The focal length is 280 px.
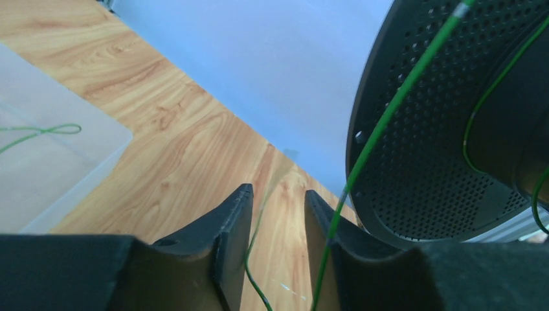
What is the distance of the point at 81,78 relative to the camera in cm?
34.3

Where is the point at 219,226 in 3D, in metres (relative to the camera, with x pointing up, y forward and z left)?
(-0.022, 0.090, 0.019)

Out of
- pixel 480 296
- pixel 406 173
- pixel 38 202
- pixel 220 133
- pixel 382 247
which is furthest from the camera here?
pixel 220 133

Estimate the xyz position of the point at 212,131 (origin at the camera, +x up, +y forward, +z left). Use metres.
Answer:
(0.045, 0.464, 0.112)

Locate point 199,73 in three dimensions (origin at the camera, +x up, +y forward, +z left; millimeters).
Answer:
(185, 608, 175)

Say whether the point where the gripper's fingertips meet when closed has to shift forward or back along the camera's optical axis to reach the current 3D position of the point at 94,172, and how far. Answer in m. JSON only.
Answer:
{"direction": "forward", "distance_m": 0.067}

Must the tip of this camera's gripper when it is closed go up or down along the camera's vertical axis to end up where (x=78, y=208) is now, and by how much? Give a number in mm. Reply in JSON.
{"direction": "down", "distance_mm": 25}

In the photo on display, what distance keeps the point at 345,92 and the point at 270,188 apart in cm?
27.6

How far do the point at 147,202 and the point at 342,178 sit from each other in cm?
48.7

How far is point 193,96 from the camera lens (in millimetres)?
497

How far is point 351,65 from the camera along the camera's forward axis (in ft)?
1.87

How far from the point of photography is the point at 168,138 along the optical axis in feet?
1.25

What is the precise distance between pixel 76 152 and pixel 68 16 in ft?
0.85

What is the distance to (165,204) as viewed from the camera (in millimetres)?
309

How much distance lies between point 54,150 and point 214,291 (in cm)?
27.3

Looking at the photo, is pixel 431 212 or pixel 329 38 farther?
pixel 329 38

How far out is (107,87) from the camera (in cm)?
36.5

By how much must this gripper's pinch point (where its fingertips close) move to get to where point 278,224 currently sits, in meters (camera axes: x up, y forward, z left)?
(-0.081, 0.273, 0.001)

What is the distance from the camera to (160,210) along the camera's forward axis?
29.9cm

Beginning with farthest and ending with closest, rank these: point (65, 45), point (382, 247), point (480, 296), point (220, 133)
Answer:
point (220, 133), point (65, 45), point (382, 247), point (480, 296)

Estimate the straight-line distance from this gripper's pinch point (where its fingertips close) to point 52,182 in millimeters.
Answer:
217

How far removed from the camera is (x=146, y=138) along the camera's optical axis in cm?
35.2

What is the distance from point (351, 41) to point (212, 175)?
1.246ft

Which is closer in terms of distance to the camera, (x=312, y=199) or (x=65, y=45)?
(x=312, y=199)

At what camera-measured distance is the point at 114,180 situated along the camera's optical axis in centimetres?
28.5

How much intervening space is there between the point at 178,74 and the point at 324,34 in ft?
0.95

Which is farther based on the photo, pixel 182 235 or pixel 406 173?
pixel 406 173
